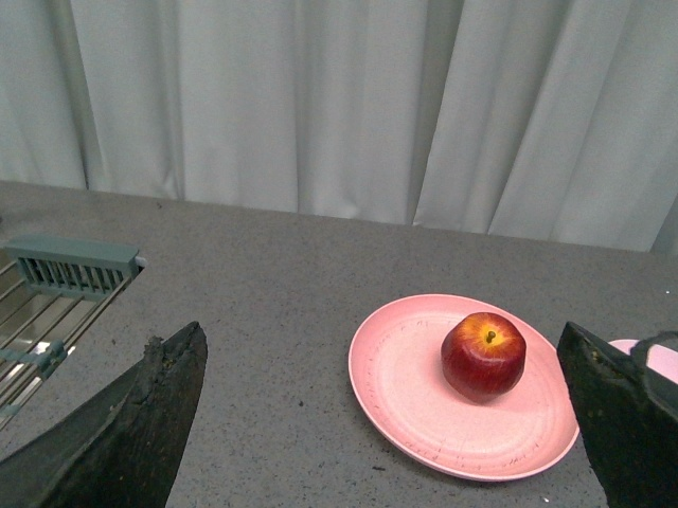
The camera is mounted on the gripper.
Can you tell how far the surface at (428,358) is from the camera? About 46.2 cm
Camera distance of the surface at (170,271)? About 58.4 cm
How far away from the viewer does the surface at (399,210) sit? About 70.8 cm
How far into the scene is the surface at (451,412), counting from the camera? About 40.8 cm
